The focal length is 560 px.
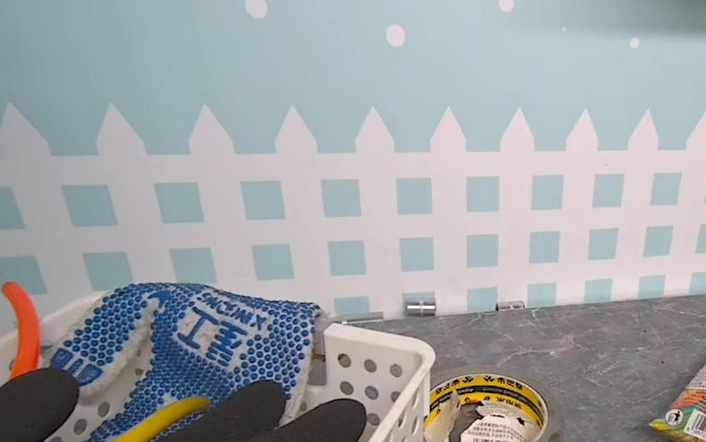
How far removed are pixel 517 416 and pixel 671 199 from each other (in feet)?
0.966

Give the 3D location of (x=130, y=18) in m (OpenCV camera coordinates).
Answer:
(-0.140, -0.124, 0.467)

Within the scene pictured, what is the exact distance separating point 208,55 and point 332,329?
0.802ft

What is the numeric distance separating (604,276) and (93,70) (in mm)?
441

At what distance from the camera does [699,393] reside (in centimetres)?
30.2

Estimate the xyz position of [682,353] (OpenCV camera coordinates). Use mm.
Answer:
(260, 96, 386)

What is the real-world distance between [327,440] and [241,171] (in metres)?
0.284

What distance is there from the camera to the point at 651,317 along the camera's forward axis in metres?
0.439

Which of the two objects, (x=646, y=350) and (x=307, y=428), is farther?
(x=646, y=350)

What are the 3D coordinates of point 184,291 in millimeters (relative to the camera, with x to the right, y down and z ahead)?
(-88, 40, 349)

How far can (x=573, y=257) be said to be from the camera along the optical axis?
20.03 inches

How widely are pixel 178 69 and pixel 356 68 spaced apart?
12.4 centimetres

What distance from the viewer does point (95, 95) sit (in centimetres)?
48.3

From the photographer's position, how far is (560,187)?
48.8 centimetres

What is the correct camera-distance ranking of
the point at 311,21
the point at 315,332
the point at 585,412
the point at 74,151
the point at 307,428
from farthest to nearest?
the point at 74,151
the point at 311,21
the point at 585,412
the point at 315,332
the point at 307,428

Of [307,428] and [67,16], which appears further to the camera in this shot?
[67,16]

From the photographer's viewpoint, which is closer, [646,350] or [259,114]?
[646,350]

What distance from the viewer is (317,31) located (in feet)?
1.514

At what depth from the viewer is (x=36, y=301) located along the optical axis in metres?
0.534

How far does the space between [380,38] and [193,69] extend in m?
0.135

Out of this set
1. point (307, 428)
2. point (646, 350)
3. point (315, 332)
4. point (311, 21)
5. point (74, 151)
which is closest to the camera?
point (307, 428)

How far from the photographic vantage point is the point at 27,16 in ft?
1.540

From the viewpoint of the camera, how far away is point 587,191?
489mm
